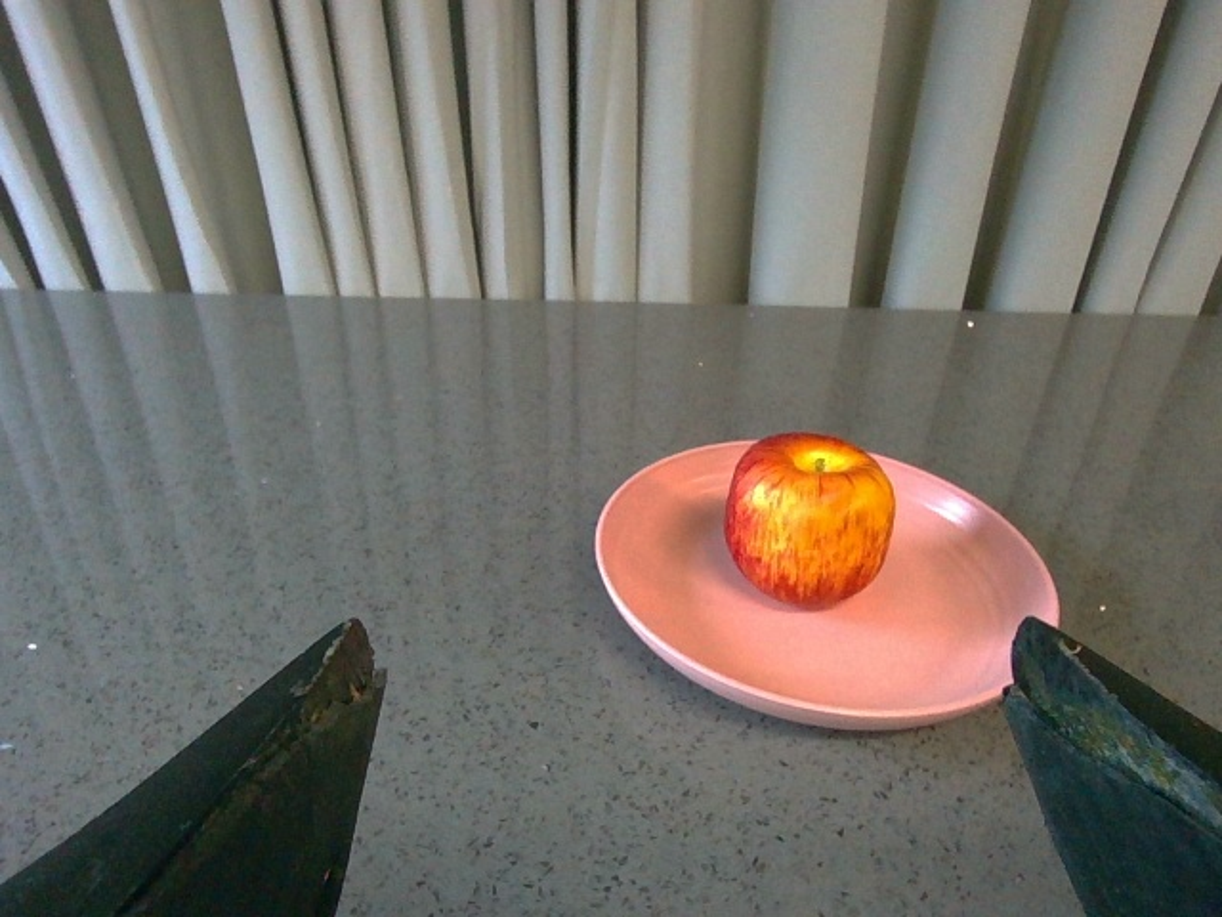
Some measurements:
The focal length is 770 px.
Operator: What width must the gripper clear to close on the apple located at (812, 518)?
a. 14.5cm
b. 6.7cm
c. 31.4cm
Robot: b
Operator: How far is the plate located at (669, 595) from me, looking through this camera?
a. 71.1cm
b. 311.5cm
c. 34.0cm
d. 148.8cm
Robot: c
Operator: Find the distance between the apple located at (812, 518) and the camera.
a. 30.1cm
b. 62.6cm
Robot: a
